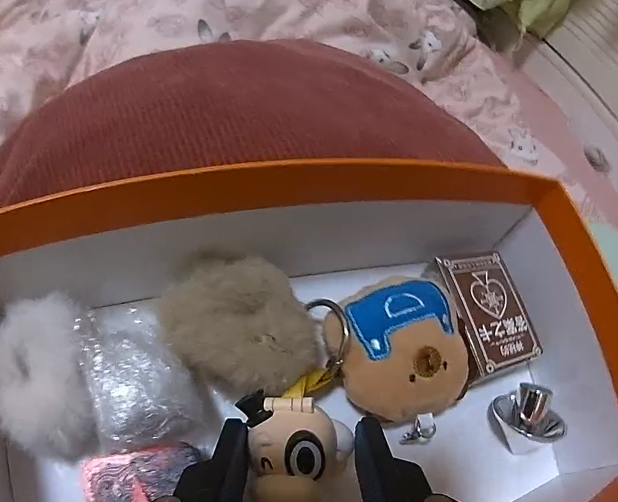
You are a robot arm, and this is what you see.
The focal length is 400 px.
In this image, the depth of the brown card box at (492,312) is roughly six inches.
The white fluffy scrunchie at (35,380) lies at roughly four inches from the camera.
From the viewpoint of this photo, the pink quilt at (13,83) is thirteen inches away.
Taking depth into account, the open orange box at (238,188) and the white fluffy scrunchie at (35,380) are three inches apart.
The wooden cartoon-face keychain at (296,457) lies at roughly four inches from the camera.
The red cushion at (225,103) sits seven inches from the camera.
